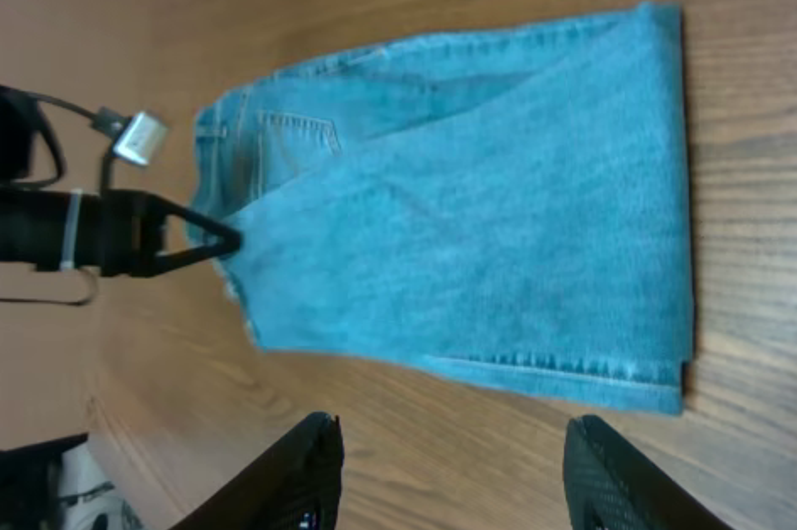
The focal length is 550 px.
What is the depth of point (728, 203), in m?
0.287
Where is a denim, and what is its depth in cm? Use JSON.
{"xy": [446, 169], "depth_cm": 39.8}
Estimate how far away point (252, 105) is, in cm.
56.2
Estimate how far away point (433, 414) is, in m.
0.406
